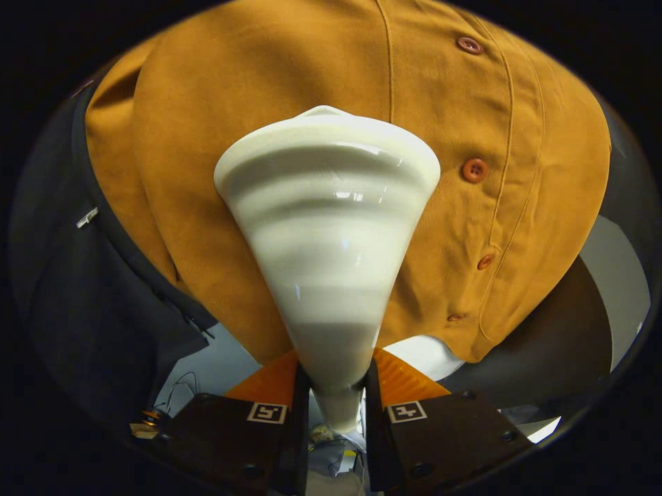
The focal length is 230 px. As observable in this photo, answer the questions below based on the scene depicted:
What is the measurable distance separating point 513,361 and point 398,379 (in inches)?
9.55

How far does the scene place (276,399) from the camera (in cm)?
7.4

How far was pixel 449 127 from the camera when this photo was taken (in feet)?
0.274

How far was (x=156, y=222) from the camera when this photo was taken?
107 mm

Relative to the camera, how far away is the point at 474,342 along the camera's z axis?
20.2cm

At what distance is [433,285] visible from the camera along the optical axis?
14.3cm

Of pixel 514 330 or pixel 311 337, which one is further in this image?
pixel 514 330

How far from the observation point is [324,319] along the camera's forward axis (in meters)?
0.096

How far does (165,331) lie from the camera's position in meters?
0.836

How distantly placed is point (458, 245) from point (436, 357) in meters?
0.188

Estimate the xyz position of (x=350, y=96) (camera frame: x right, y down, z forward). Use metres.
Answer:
(0.008, -0.077, 0.077)

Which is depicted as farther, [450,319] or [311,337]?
[450,319]

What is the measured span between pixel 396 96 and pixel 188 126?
0.099 m

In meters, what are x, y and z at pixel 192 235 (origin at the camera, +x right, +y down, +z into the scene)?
(-0.083, -0.009, 0.116)

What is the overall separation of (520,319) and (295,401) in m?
0.264

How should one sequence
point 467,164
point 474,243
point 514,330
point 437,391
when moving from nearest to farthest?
point 437,391 → point 467,164 → point 474,243 → point 514,330

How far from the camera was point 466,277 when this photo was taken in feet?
0.472

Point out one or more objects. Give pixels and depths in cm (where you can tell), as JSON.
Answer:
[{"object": "mustard-brown shirt", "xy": [223, 138], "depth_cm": 8.7}, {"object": "dark garment", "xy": [92, 296]}, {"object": "cream garment steamer", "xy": [329, 240]}, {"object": "button placket", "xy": [515, 173], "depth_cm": 9.4}]
